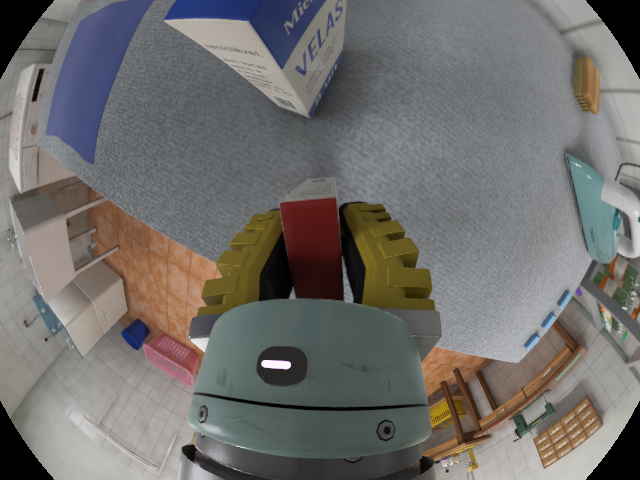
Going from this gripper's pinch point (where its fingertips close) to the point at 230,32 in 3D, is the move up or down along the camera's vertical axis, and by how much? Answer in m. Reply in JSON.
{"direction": "up", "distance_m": 0.060}

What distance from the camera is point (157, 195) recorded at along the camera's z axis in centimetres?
21.5

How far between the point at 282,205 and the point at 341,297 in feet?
0.165

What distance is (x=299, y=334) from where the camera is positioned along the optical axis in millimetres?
39

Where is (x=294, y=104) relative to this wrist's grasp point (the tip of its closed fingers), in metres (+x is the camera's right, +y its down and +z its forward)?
(-0.018, -0.099, 0.018)

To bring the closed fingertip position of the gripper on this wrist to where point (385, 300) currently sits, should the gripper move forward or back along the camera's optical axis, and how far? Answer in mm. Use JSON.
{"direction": "back", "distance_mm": 55}

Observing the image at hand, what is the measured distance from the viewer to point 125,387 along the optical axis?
1.160m

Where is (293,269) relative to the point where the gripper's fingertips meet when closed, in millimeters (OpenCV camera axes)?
(-11, 13, -23)

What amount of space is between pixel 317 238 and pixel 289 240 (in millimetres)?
12

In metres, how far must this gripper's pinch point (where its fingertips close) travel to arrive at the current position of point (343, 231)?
0.020

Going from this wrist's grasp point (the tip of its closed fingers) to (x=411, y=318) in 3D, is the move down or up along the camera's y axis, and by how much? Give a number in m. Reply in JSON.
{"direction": "down", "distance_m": 0.022}

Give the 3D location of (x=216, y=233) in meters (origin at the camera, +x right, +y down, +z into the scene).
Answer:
(-0.119, -0.007, 0.229)

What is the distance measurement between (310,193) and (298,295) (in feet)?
0.157

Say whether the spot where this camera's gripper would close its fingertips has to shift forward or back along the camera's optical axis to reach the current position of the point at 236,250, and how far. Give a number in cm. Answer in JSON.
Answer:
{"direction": "back", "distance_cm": 2.1}

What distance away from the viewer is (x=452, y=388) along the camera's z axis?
68.86 inches

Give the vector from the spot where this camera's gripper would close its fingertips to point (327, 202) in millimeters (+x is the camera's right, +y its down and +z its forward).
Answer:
(3, -14, -35)

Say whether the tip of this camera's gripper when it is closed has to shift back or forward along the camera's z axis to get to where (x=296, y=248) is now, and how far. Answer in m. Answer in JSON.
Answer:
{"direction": "back", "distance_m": 0.027}

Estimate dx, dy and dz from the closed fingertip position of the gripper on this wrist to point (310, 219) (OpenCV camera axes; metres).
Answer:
(-0.003, -0.008, -0.033)

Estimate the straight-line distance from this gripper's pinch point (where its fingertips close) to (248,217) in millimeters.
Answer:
128

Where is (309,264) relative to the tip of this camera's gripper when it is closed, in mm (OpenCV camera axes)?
(-4, 11, -25)
